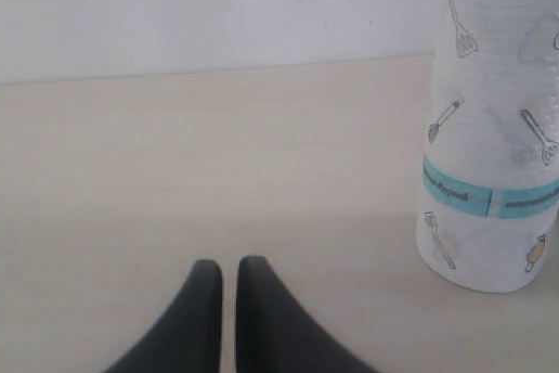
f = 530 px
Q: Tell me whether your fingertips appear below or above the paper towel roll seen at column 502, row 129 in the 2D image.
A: below
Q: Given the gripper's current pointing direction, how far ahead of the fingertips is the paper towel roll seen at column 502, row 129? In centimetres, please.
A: 17.3
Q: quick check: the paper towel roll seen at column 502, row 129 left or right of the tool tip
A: right
